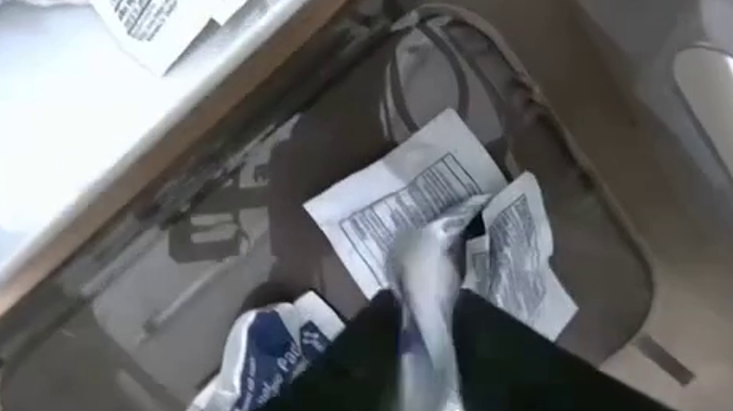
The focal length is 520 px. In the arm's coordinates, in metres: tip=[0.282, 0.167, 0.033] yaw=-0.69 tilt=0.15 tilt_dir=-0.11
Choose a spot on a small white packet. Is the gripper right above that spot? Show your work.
Small white packet: at (282, 333)
Spot straight below the gripper: (397, 255)
Error right in the image ≈ -0.031 m
Error up in the image ≈ -0.020 m
Image right, in the arm's axes = (cos(yaw), sin(yaw)) = (cos(-0.69), sin(-0.69)) = (0.771, -0.637)
Image up, in the arm's axes = (-sin(yaw), cos(yaw)) = (0.637, 0.771)
Move = error right × image right + error up × image up = -0.031 × (0.771, -0.637) + (-0.020) × (0.637, 0.771) = (-0.037, 0.004) m
New position = tip + move = (0.282, 0.167) + (-0.037, 0.004) = (0.245, 0.171) m
Length of the move = √((-0.037)² + 0.004²) = 0.037 m
Lined up (within 0.02 m)? 0.037 ≥ 0.02, so no
